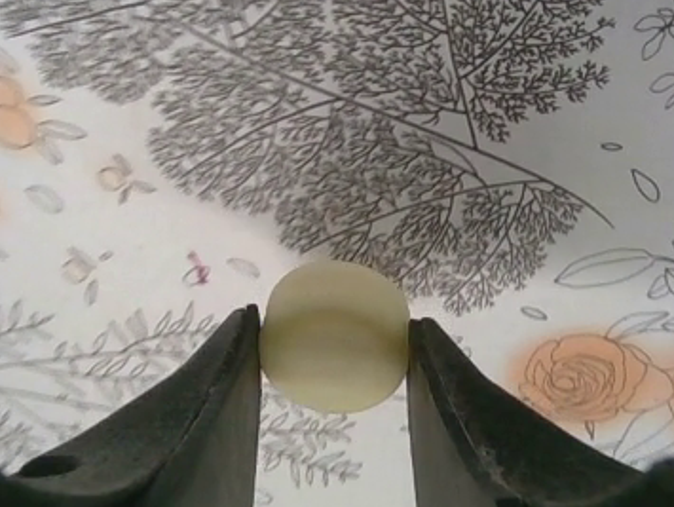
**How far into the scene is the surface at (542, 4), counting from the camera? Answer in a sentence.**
In this image, the depth of the surface at (542, 4) is roughly 13.5 centimeters.

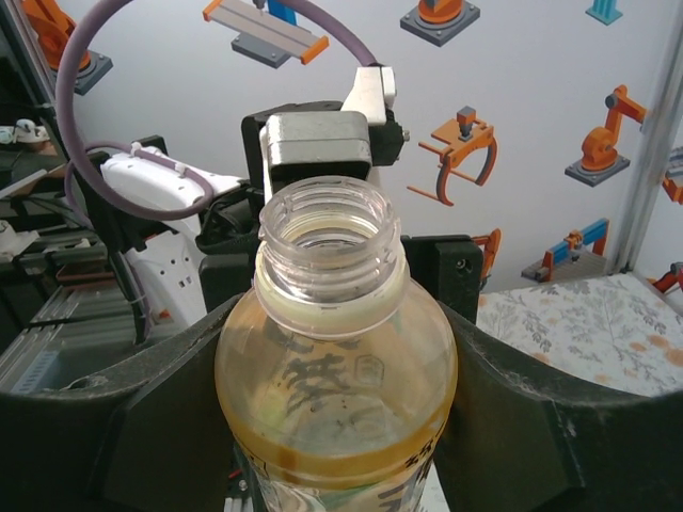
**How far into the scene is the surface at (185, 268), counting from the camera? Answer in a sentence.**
In this image, the depth of the surface at (185, 268) is roughly 51.8 centimeters.

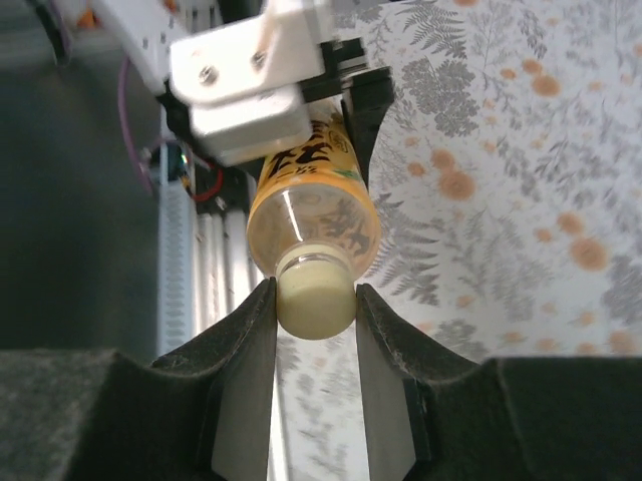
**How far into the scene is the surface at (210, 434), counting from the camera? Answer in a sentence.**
In this image, the depth of the surface at (210, 434) is roughly 6.1 centimeters.

